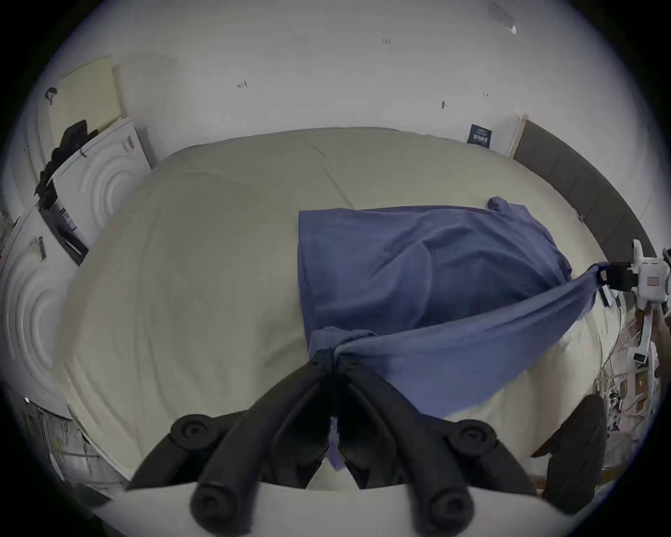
(1) In this image, which is closer: pixel <211, 208> or pixel <462, 231>?
Solution: pixel <462, 231>
(2) How far back from the lens is pixel <434, 120>?
Solution: around 0.762m
(3) How far off is pixel <462, 231> from pixel <434, 120>?
Solution: around 0.924m
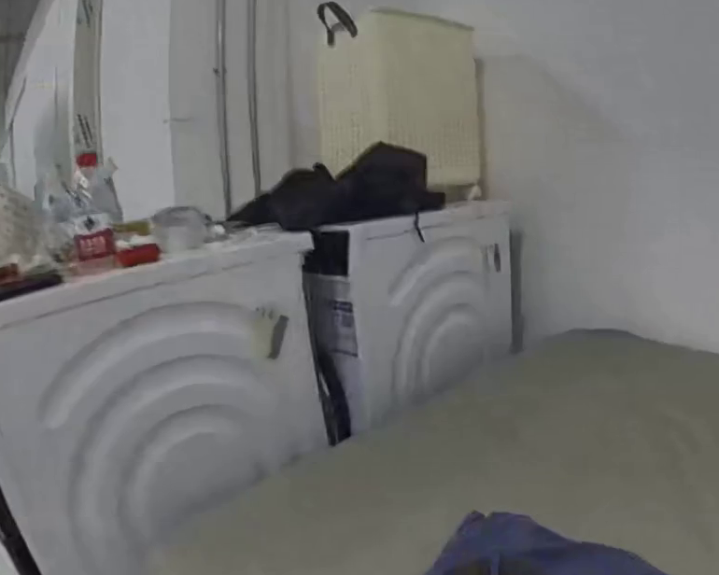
(4) In this image, which is closer: pixel <397, 478> or pixel <342, 210>?
Solution: pixel <397, 478>
(5) How far back from the lens is pixel <650, 381>?
Solution: around 0.899m
(6) How far off is pixel <242, 512> from pixel <108, 26>?
Solution: around 2.046m
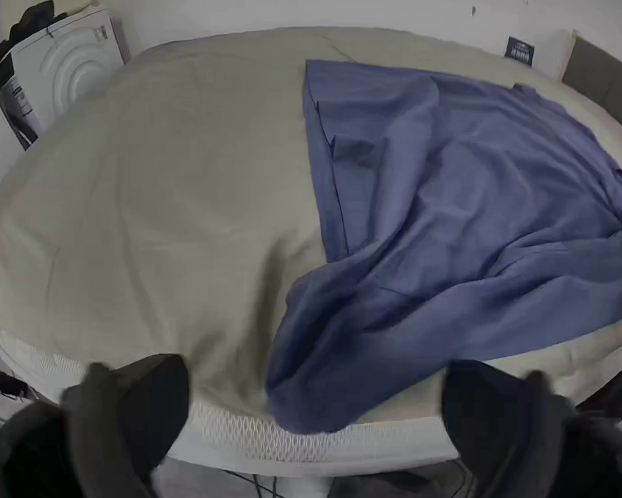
(7) In this image, which is closer: pixel <283, 63> or pixel <171, 155>?
Solution: pixel <171, 155>
(8) How far back from the lens is pixel <127, 219>?
Solution: around 0.194m
(9) How far off is pixel <127, 219> from pixel <171, 155>?
Solution: around 0.087m
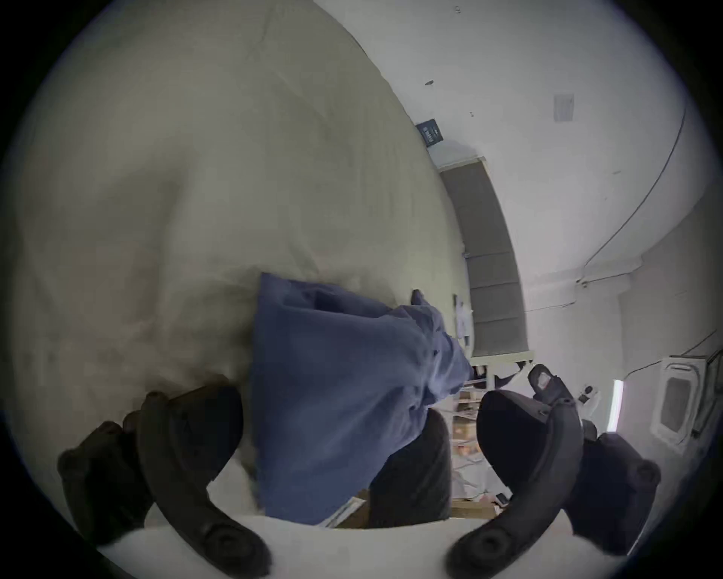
(10) In this image, which is closer: pixel <226, 165> or pixel <371, 142>?
Solution: pixel <226, 165>
(11) How far back from the lens is pixel <371, 228>?
Solution: around 0.217m
(12) How far off is pixel <371, 142> from pixel <226, 165>?
Solution: around 0.246m
